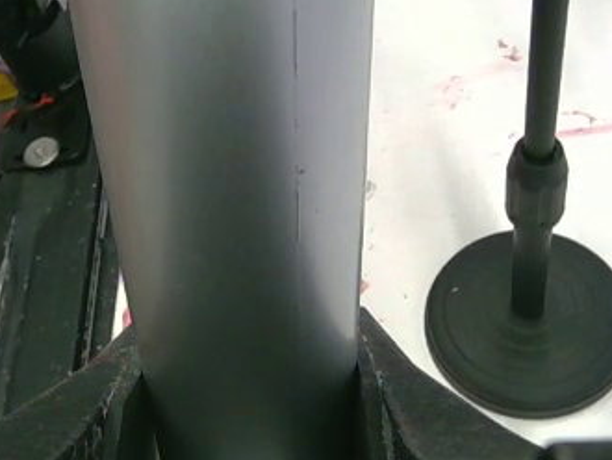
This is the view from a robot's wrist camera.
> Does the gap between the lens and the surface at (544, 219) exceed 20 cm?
Yep
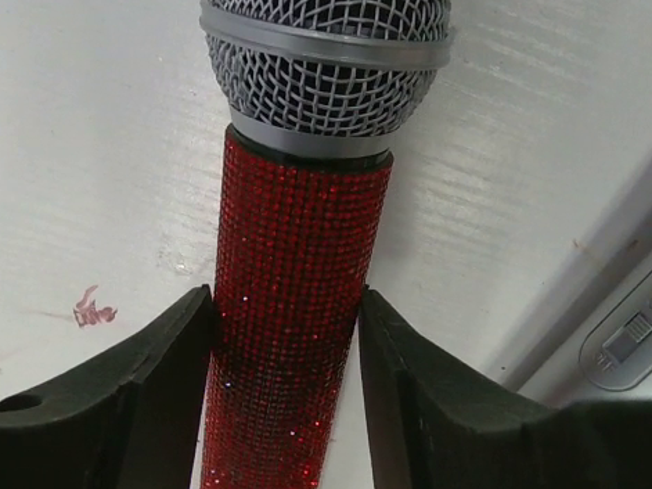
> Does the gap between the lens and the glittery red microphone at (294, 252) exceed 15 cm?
Nope
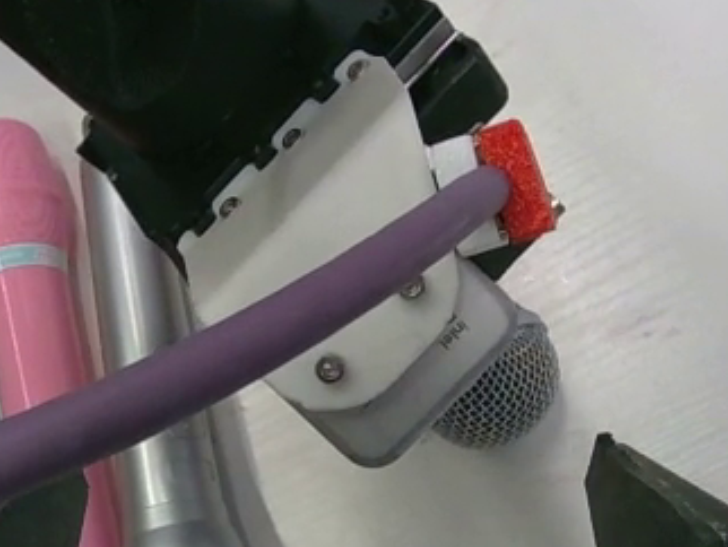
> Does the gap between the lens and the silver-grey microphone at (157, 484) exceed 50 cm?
Nope
